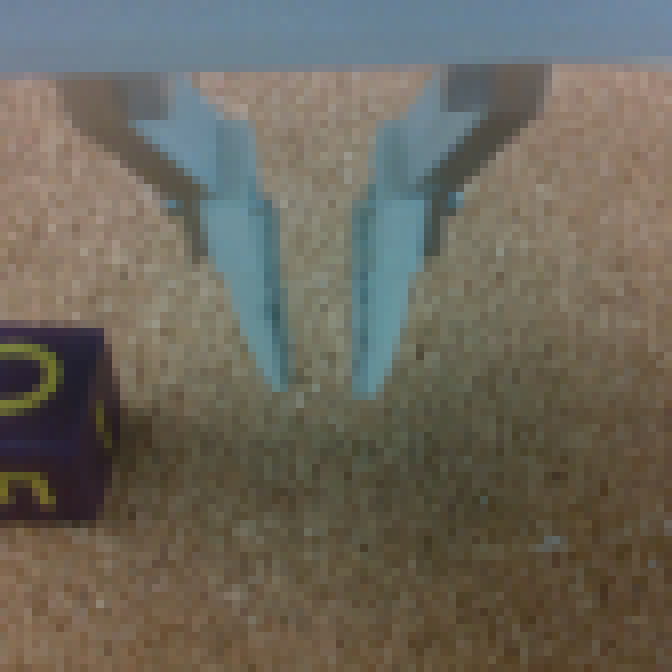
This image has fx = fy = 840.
Is the camera more than 4 inches away from the purple block near (44, 428)?
=> Yes
The spot at pixel (580, 252) is further than the spot at pixel (604, 604) by how much? I need it in inches.
=> 2.8 inches
distance from camera to the spot at pixel (28, 268)? I need it in inches.
=> 9.7 inches
Compute the depth of the spot at pixel (204, 412) in camera coordinates. I need it in inches.
=> 8.7 inches
